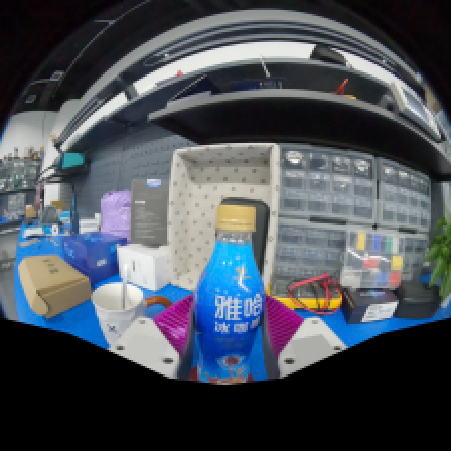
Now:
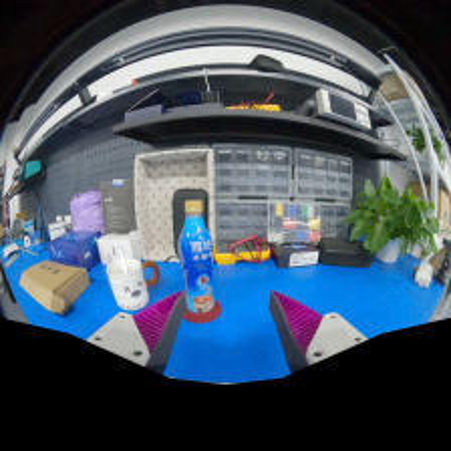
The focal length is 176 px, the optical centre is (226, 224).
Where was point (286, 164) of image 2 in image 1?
[371, 177]
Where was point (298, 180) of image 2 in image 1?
[383, 201]
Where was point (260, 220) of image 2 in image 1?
[335, 253]
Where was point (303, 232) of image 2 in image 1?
[383, 274]
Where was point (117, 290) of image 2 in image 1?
[102, 326]
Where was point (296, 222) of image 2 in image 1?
[378, 259]
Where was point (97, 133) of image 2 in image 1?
[144, 132]
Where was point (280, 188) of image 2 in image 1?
[364, 210]
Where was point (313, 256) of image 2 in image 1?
[390, 308]
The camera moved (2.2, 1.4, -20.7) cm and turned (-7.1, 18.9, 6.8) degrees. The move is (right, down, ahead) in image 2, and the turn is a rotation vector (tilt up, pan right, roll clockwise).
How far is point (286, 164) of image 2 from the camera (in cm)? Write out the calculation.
In image 1: (371, 177)
Lens distortion: too large to triangulate
Depth by eye ~ 69.8 cm
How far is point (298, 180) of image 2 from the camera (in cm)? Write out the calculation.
In image 1: (383, 201)
Lens distortion: too large to triangulate
Depth by eye ~ 71.4 cm
